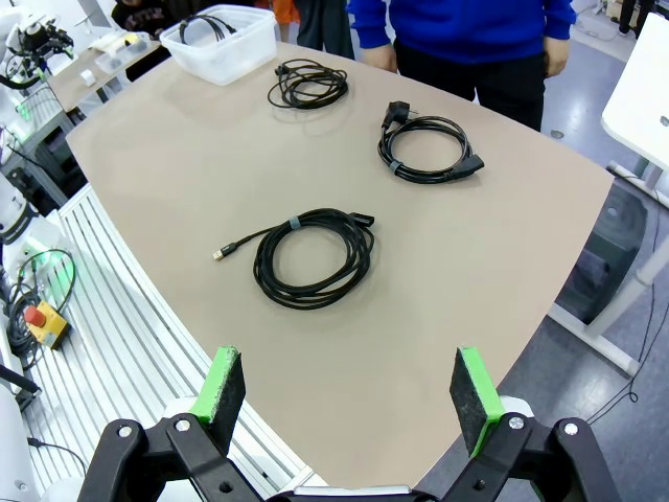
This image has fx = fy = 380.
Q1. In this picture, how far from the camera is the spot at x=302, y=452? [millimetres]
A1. 359 millimetres

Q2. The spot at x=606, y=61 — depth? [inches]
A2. 83 inches

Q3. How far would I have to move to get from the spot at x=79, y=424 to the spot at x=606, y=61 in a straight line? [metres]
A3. 3.57 metres

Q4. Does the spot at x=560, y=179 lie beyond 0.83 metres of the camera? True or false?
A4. false

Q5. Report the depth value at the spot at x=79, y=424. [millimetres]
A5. 555 millimetres

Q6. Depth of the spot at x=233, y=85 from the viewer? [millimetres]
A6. 790 millimetres

